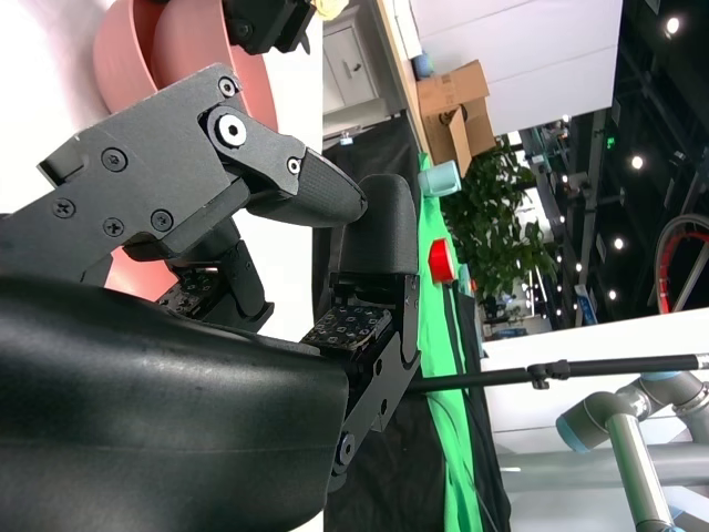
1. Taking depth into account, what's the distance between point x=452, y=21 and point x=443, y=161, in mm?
625 millimeters
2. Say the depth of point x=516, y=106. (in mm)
2257 millimeters
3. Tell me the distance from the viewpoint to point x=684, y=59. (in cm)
313.1 centimeters
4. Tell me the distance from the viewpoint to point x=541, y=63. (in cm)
209.5 centimeters
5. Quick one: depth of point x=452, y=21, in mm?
1980 millimeters
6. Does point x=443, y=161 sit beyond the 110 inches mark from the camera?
no
